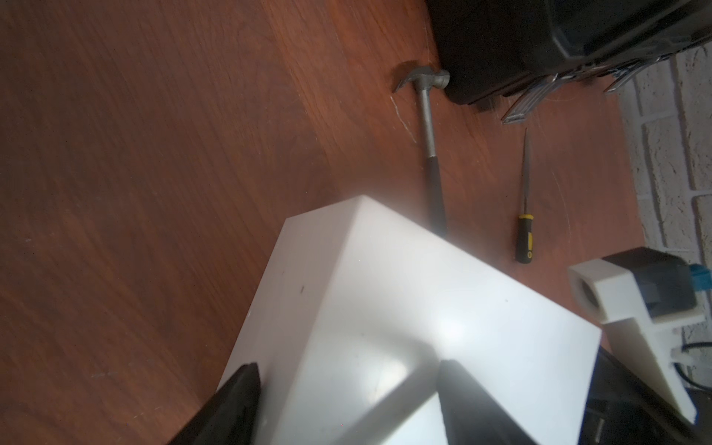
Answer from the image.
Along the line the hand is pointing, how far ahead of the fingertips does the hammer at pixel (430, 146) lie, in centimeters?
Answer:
21.5 cm.
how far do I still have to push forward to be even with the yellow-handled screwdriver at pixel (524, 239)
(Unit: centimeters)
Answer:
22.3 cm.
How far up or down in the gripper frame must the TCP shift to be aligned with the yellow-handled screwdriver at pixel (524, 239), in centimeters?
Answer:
Down: 7.4 cm.
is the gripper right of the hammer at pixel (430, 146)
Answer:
No.
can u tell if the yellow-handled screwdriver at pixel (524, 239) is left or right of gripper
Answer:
Right.
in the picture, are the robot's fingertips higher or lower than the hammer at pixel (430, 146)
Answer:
Lower.
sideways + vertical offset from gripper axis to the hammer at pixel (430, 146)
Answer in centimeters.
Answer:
Right: 8.6 cm; up: 3.9 cm.
